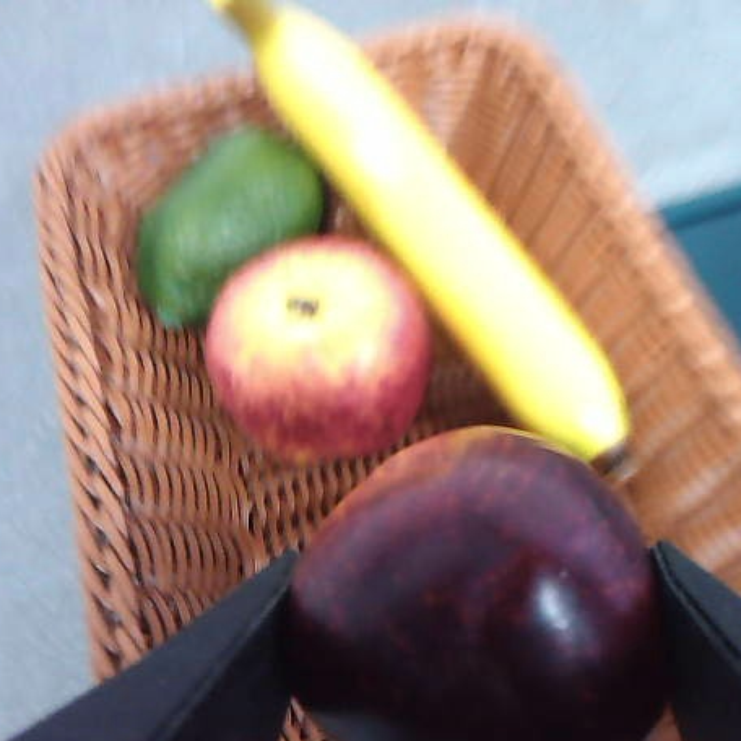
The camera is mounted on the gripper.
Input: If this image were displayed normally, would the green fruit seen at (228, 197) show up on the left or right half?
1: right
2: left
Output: 2
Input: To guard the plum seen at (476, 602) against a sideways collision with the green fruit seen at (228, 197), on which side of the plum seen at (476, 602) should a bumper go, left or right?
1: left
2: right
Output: 1
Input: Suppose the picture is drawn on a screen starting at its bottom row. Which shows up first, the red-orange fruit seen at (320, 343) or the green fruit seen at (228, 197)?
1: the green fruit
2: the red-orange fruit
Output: 2
